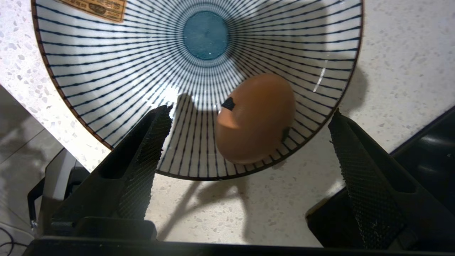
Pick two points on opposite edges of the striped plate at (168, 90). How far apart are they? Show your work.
Real span ≈ 16.5 cm
Edges: (58, 90), (345, 90)
Span in pixels = 345 − 58 = 287 px
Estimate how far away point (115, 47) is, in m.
0.144
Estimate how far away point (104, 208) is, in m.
0.066
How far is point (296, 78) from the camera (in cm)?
15.4
